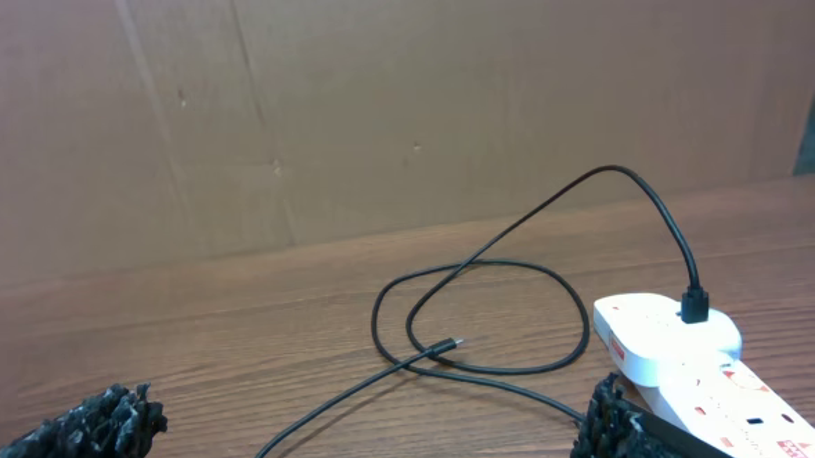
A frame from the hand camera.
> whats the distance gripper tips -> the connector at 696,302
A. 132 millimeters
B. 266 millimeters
B
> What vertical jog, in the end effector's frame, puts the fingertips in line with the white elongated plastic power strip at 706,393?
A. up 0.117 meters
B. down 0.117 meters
B
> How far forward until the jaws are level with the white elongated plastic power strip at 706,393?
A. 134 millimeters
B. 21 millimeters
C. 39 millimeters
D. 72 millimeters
A
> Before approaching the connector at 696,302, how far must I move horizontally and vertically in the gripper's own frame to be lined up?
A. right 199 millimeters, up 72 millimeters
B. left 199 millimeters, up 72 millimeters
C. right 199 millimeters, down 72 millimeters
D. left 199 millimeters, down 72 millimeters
C
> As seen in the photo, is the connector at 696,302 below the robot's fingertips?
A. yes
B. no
B
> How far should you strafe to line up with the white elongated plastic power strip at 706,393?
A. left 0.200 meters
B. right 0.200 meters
B
